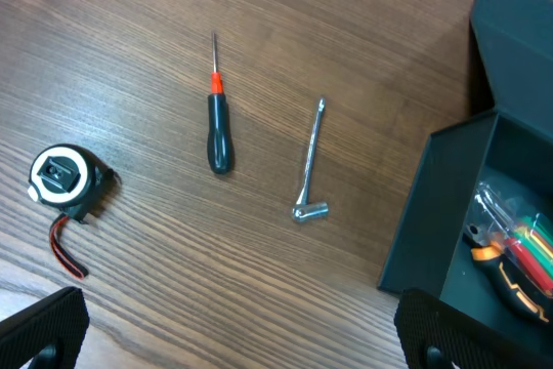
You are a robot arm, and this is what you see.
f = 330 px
Euclidean distance to the small socket wrench located at 306,211 from fingertips = 22.9cm
the red-and-black screwdriver located at 219,141 distance from fingertips = 22.4cm
